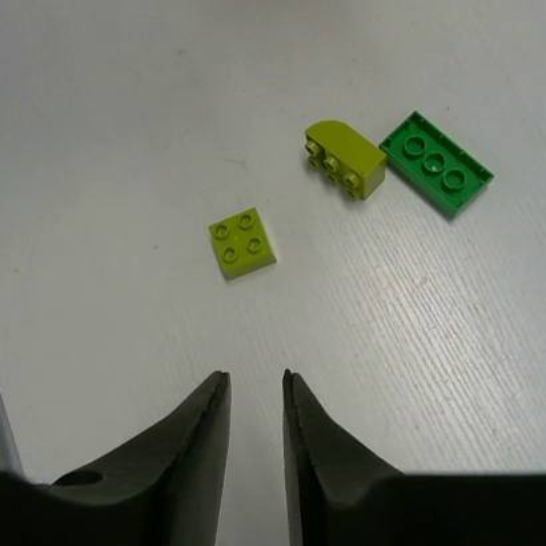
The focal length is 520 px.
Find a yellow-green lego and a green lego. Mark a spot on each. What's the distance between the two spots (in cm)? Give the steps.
Yellow-green lego: at (352, 160), depth ~ 30.0 cm
Green lego: at (432, 163), depth ~ 31.8 cm
Difference across the image ~ 5.2 cm
Depth difference = 31.8 - 30.0 = 1.8 cm
Distance = sqrt(difference across the image**2 + depth difference**2) = sqrt(5.2**2 + 1.8**2) = 5.5 cm
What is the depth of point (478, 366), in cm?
29.8
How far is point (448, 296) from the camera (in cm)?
30.8
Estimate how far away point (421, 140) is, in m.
0.317
